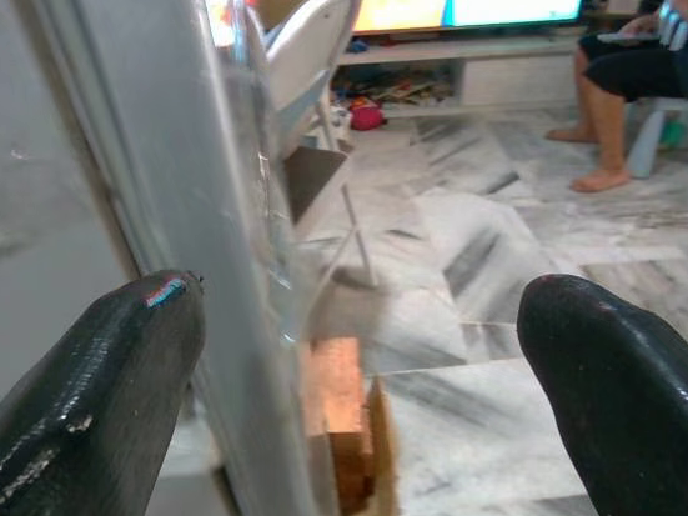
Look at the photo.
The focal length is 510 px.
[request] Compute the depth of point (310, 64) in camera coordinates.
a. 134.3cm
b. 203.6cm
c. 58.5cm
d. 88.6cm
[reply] d
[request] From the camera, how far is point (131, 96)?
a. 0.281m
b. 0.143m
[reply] b
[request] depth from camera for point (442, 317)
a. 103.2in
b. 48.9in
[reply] b
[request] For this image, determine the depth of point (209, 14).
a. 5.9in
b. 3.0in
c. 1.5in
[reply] a
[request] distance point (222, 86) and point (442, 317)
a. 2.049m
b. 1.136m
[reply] b
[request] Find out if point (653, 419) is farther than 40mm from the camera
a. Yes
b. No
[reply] a
